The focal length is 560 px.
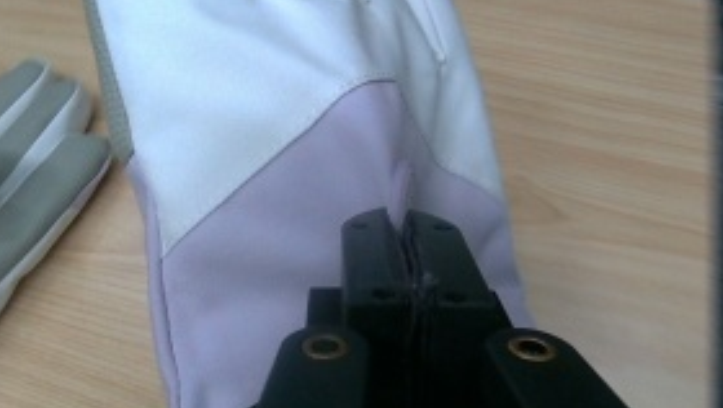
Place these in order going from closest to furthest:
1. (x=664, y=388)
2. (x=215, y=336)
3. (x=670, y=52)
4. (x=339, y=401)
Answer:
(x=339, y=401) → (x=215, y=336) → (x=664, y=388) → (x=670, y=52)

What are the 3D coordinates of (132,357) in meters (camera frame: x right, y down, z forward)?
(-0.093, 0.062, 0.221)

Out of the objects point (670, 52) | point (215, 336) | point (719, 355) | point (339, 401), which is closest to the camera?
point (339, 401)

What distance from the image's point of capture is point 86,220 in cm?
25.8

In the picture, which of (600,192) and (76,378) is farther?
(600,192)

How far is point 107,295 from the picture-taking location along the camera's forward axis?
0.24 m

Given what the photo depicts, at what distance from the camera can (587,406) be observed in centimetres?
6.1

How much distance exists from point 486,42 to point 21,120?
243 millimetres

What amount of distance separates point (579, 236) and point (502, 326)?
182mm

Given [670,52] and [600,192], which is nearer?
[600,192]

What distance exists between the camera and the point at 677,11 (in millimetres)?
324

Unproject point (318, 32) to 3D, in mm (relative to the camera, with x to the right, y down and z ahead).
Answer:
(-10, -40, 133)

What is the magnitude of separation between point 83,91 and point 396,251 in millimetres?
246

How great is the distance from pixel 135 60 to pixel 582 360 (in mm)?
125

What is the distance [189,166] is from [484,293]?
0.261 ft

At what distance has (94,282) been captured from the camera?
0.788ft

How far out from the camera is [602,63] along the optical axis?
0.996 ft

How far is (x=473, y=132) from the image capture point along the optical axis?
0.562 ft

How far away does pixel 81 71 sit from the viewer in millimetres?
316

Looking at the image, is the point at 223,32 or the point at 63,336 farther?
the point at 63,336

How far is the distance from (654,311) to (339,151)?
0.17 metres

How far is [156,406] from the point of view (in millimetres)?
209

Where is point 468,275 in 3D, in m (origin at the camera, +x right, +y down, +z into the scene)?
(0.016, 0.011, 0.087)
